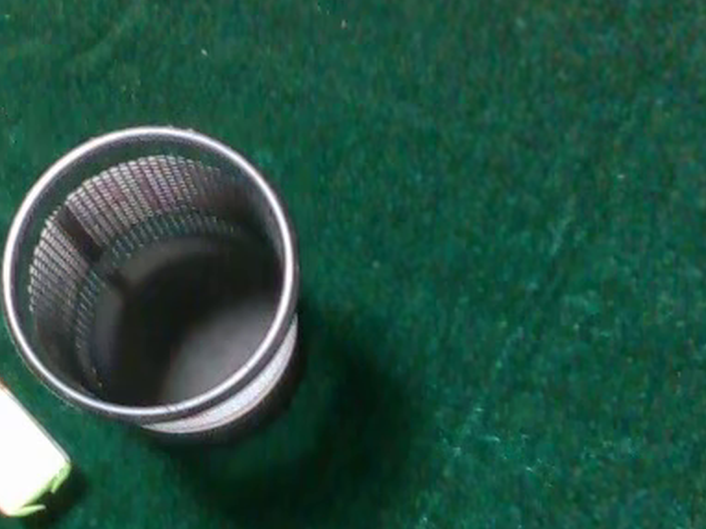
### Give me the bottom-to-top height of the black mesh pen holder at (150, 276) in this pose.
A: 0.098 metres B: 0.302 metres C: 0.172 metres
A

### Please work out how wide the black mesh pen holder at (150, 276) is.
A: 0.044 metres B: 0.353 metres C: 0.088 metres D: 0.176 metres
C

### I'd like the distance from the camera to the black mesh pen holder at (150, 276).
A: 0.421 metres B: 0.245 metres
A

